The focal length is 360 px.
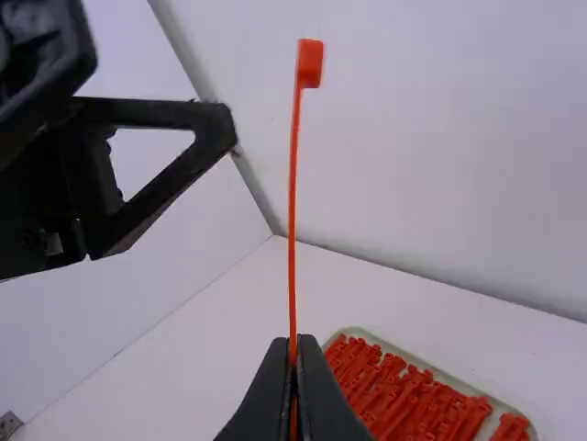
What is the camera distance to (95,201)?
0.467ft

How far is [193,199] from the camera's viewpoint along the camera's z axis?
78.8 centimetres

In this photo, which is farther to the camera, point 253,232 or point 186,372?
point 253,232

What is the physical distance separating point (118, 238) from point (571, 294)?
46.3 cm

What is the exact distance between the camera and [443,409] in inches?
13.77

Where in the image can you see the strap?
(293, 211)

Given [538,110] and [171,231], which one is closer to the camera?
[538,110]

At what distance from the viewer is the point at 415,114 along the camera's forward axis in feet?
1.42

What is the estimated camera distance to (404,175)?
49.9cm

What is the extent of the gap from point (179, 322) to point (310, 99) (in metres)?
0.51

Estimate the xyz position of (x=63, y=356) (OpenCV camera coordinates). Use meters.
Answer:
(-0.441, 0.250, 0.680)

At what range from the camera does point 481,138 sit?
1.263ft

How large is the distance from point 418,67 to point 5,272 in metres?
0.41

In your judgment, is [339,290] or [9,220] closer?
[9,220]

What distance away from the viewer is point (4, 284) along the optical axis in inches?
24.33

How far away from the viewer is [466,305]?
0.47 m

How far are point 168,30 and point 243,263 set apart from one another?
519 mm

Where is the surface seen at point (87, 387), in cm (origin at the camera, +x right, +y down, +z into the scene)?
(-39.1, 30.7, 67.3)
